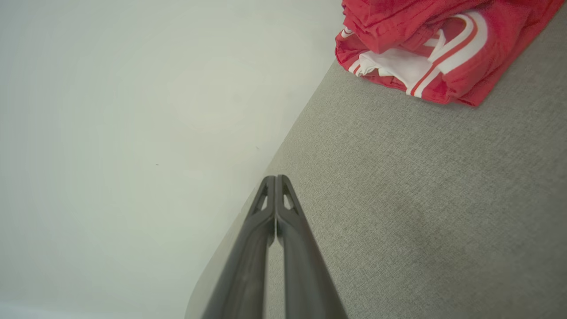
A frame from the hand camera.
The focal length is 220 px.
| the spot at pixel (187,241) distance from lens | 0.805 m |
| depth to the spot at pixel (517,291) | 0.109 m |
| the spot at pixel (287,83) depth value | 0.602 m |
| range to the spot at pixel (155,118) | 0.605 m |
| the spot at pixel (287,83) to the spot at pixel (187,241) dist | 0.656 m |
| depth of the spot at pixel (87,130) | 0.591 m |
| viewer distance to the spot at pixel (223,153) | 0.673 m |
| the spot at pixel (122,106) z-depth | 0.580 m |
